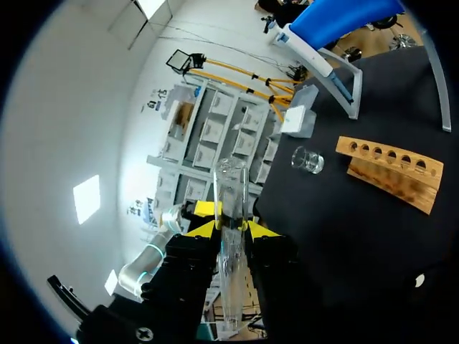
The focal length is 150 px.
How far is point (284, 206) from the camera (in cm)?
53.9
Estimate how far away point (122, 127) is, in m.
2.013
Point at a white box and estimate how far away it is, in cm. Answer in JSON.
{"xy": [212, 129], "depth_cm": 177.1}
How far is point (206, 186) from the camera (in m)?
1.936
